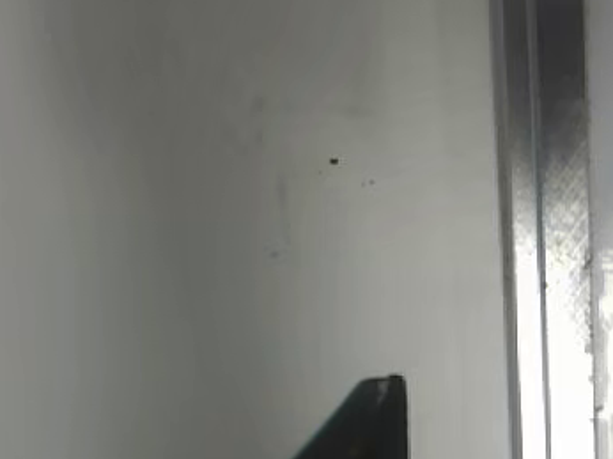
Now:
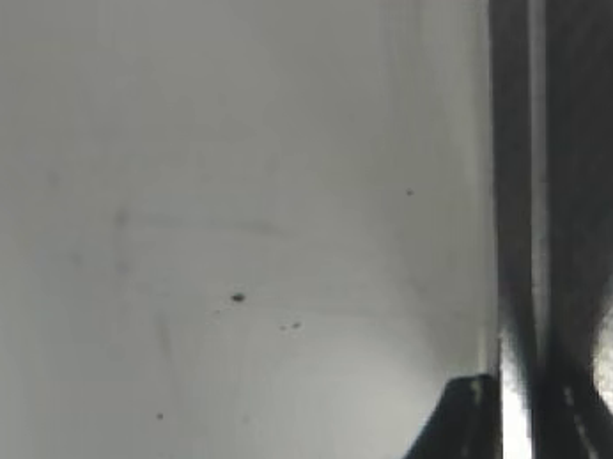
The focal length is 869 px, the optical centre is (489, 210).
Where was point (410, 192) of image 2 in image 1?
[452, 79]
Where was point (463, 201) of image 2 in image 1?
[485, 84]
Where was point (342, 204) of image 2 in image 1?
[409, 89]
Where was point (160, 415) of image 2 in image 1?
[283, 247]
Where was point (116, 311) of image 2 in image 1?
[260, 168]
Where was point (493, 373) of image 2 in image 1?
[506, 208]
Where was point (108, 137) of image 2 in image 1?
[266, 46]
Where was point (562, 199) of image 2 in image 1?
[548, 81]
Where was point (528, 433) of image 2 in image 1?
[530, 250]
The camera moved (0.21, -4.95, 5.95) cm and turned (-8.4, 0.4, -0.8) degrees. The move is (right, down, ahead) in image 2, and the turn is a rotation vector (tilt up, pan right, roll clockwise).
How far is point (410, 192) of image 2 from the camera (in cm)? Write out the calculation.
Same point in image 1: (452, 79)
Lens distortion: small
With the camera's turn undone = (452, 79) rotated by (8.4, -0.4, 0.8) degrees = (447, -56)
Parallax in y = -56 - 192 = -248 px
Pixels from centre = -56 - 210 = -266 px
Depth = (focal length * move down - pixels from centre * move ahead) / parallax = (869 * (-4.95) - (-266) * 5.95) / (-248) = (-4301.55 - (-1582.7)) / (-248) = -2718.85 / (-248) = 11.0 cm
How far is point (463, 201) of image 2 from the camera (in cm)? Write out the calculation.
Same point in image 1: (485, 84)
Lens distortion: small
With the camera's turn undone = (485, 84) rotated by (8.4, -0.4, 0.8) degrees = (481, -50)
Parallax in y = -50 - 201 = -251 px
Pixels from centre = -50 - 210 = -260 px
Depth = (focal length * move down - pixels from centre * move ahead) / parallax = (869 * (-4.95) - (-260) * 5.95) / (-251) = (-4301.55 - (-1547)) / (-251) = -2754.55 / (-251) = 11.0 cm
